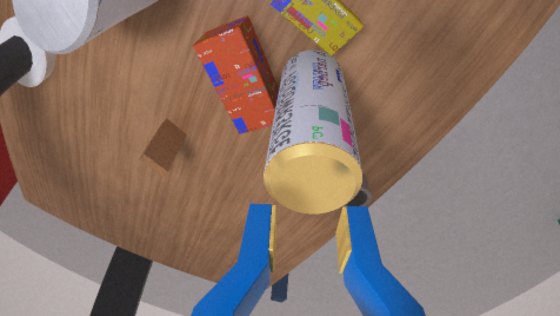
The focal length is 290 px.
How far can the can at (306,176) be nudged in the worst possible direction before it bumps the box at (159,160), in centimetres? 12
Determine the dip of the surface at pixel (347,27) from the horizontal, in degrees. 0
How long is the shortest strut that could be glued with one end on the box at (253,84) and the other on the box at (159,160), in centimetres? 8
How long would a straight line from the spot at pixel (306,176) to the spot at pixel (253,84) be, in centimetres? 11
